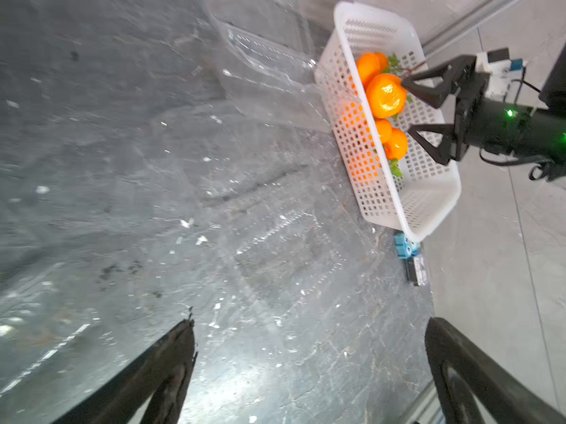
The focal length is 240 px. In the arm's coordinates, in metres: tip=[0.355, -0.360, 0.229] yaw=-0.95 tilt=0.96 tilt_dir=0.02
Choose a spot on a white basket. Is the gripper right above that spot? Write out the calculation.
White basket: pixel (420, 202)
Spot straight below the gripper: (188, 299)
Error right in the image ~ 0.395 m
Error up in the image ~ 0.155 m
Image right, in the arm's axes = (cos(yaw), sin(yaw)) = (cos(-0.95), sin(-0.95)) = (0.582, -0.813)
Image up, in the arm's axes = (-sin(yaw), cos(yaw)) = (0.813, 0.582)
Move = error right * image right + error up * image up = 0.395 * (0.582, -0.813) + 0.155 * (0.813, 0.582) = (0.356, -0.231) m
Goal = tip + move = (0.355, -0.360) + (0.356, -0.231) = (0.711, -0.591) m
Length of the move = sqrt(0.356**2 + (-0.231)**2) = 0.424 m
Lined up (within 0.02 m)? 0.424 >= 0.02, so no
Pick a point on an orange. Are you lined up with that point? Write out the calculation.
Orange: pixel (385, 93)
Spot straight below the gripper: (188, 299)
Error right in the image ~ 0.239 m
Error up in the image ~ 0.294 m
Image right, in the arm's axes = (cos(yaw), sin(yaw)) = (cos(-0.95), sin(-0.95)) = (0.582, -0.813)
Image up, in the arm's axes = (-sin(yaw), cos(yaw)) = (0.813, 0.582)
Move = error right * image right + error up * image up = 0.239 * (0.582, -0.813) + 0.294 * (0.813, 0.582) = (0.378, -0.023) m
Goal = tip + move = (0.355, -0.360) + (0.378, -0.023) = (0.733, -0.383) m
Length of the move = sqrt(0.378**2 + (-0.023)**2) = 0.379 m
Lined up (within 0.02 m)? 0.379 >= 0.02, so no
